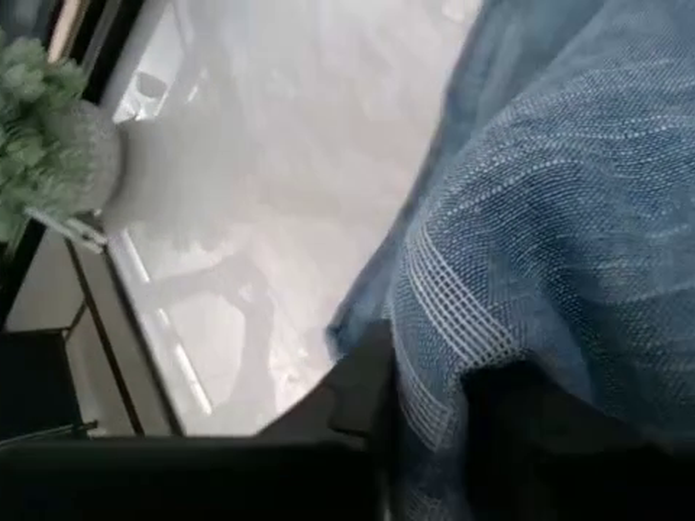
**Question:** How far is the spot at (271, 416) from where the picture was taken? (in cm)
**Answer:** 27.0 centimetres.

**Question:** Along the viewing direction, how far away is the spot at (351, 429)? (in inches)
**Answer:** 2.3 inches.

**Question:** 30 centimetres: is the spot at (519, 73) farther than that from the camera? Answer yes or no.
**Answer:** No.

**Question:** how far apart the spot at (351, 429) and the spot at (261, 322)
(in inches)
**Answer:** 9.0 inches.

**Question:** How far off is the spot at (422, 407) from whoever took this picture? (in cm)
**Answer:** 8.1 centimetres.

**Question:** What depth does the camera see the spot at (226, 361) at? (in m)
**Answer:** 0.299 metres.

